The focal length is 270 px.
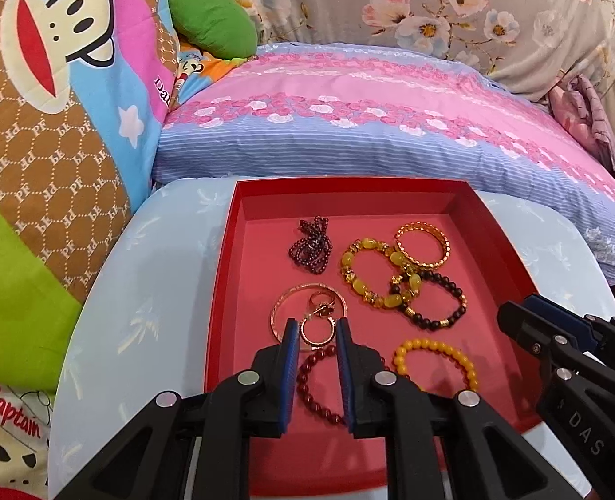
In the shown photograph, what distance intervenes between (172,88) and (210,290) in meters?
0.395

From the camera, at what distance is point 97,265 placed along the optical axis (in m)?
0.233

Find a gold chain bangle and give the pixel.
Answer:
(423,245)

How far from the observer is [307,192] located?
0.255m

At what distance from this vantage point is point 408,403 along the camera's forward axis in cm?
6.2

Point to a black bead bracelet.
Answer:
[450, 299]

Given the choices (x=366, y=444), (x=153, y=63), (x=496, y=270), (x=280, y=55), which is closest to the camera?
(x=366, y=444)

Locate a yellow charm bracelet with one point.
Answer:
(351, 272)

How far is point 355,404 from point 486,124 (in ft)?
1.937

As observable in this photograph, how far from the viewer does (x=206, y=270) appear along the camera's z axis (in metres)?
0.236

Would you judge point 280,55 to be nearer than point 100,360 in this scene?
No

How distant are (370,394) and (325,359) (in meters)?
0.117

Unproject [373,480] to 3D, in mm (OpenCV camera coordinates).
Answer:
(41, 146, 124)

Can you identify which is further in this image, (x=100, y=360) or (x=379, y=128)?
(x=379, y=128)

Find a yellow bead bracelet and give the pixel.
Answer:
(437, 353)

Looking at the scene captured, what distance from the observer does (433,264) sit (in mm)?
227

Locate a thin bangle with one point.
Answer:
[278,317]

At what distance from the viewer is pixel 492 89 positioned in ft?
2.356

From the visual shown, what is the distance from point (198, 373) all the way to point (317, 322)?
99 millimetres

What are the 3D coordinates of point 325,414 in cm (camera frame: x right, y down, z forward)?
(1.1, 10.5, 15.2)

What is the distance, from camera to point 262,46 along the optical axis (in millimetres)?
780

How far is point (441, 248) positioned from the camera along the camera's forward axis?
25.1cm

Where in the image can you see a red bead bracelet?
(312,379)
